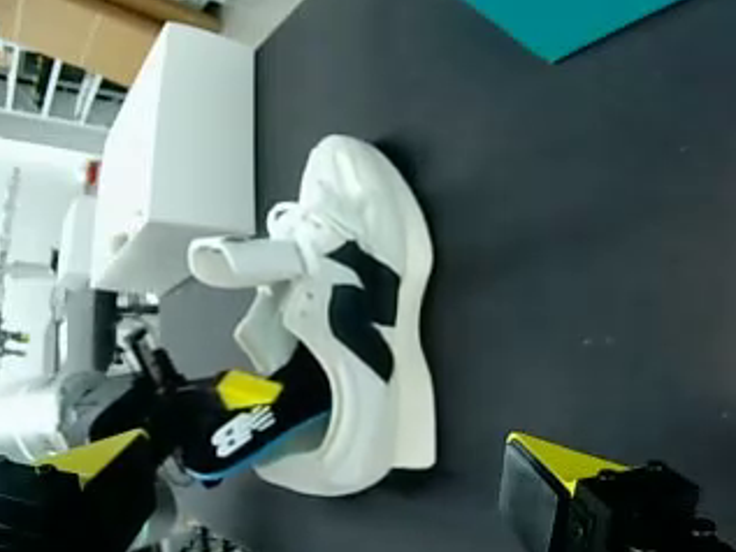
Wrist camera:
depth of the spot at x=665, y=235 (inches): 9
the spot at x=152, y=68 depth from viewpoint (inches): 24
farther one between the spot at x=330, y=244 and the spot at x=8, y=165: spot at x=8, y=165
the spot at x=456, y=12 z-depth (inches): 15
estimated depth of the spot at x=47, y=253 (inches): 159
viewer distance to the spot at x=159, y=242 (inches): 23
the spot at x=47, y=253 distance from the spot at x=152, y=68 (inches): 174
